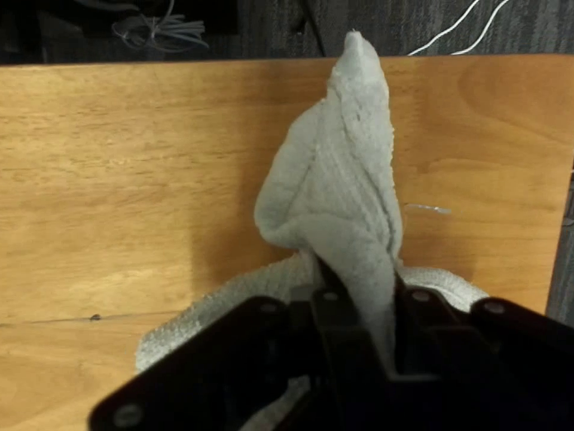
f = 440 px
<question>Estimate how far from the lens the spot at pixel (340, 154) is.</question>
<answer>6.8 in</answer>
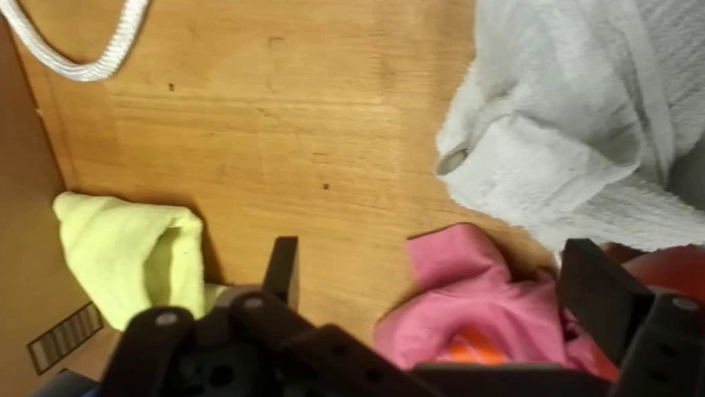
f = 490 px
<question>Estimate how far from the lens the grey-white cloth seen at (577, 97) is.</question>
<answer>8.0 in</answer>
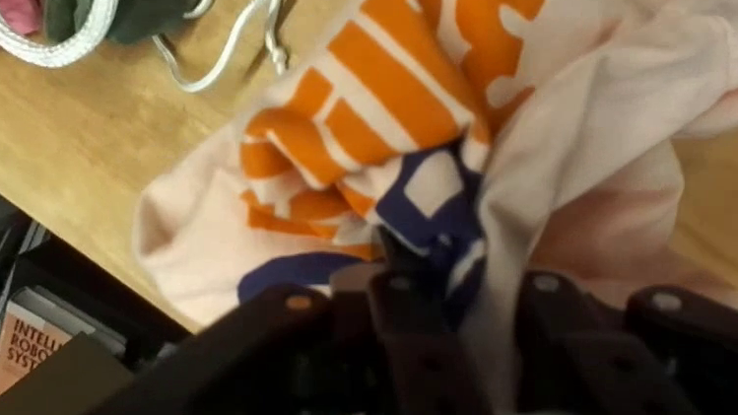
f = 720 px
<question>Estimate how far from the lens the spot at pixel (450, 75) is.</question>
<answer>5.6 in</answer>
